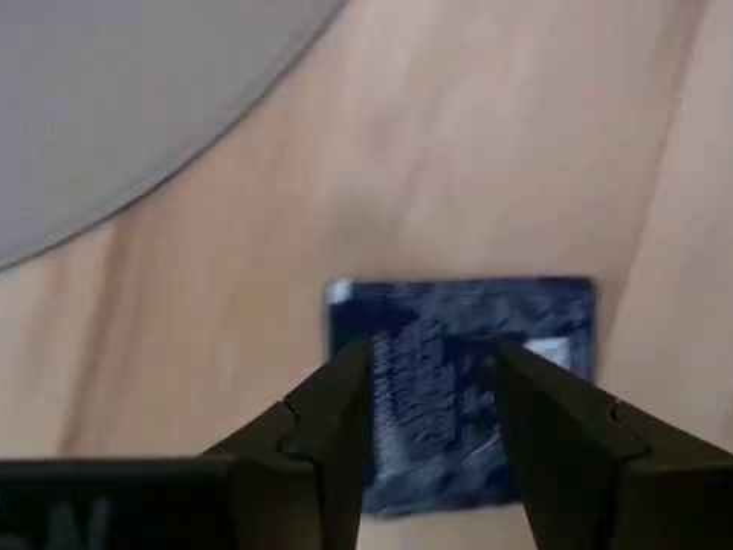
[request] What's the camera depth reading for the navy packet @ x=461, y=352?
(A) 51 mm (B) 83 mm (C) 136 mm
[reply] C
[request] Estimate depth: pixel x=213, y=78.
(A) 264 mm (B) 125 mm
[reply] B
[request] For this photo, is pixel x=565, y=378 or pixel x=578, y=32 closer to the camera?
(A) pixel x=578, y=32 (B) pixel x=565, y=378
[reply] B
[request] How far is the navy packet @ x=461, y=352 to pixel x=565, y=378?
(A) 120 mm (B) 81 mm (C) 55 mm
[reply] C
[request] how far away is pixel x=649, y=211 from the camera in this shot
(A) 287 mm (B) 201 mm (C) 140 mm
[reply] C
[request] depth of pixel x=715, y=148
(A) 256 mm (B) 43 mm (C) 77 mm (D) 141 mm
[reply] D
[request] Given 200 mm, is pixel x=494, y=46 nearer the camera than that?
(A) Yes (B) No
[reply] A
